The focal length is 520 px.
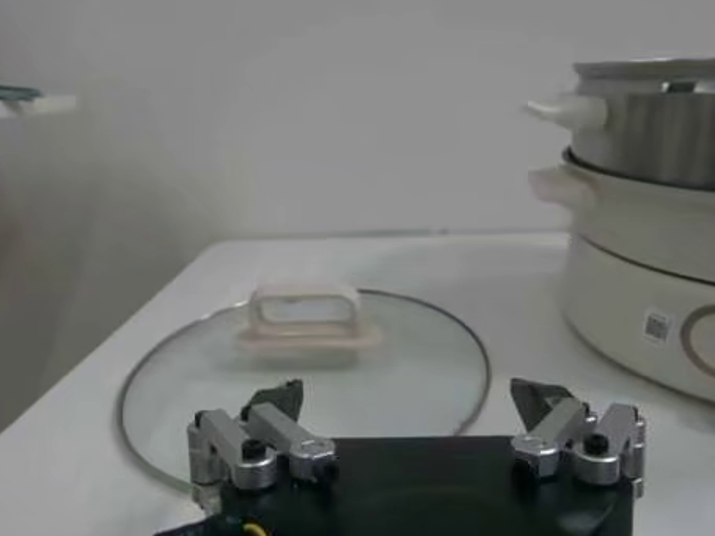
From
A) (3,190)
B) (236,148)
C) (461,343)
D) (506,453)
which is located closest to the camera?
(506,453)

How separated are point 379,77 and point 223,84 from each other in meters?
0.208

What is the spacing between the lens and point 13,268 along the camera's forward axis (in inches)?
32.69

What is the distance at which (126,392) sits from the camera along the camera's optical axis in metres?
0.405

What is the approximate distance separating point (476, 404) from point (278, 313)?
0.188 m

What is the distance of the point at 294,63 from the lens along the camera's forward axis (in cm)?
67.4

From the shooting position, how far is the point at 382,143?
69.9cm

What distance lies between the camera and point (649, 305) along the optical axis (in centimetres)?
33.8

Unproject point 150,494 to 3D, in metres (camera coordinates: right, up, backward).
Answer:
(-0.121, -0.132, -0.306)

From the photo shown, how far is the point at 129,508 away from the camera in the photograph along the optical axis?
29.7cm

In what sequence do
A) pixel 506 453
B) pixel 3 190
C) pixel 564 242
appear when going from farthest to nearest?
pixel 3 190 > pixel 564 242 > pixel 506 453

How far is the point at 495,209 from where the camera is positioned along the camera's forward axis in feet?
2.342

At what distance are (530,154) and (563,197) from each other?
0.316m

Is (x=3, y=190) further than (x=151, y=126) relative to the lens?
Yes

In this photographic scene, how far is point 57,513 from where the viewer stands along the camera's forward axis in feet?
0.975

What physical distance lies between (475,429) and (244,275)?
0.373 metres

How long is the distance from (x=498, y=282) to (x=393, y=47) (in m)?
0.327

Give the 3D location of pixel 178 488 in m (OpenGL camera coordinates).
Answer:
(-0.105, -0.129, -0.306)

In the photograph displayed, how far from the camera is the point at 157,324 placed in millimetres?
515

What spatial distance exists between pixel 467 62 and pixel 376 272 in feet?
0.964

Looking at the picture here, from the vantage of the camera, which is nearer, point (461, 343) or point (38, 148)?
point (461, 343)

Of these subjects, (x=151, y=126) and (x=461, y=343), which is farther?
(x=151, y=126)

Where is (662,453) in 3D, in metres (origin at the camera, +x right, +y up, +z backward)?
(0.185, -0.112, -0.302)
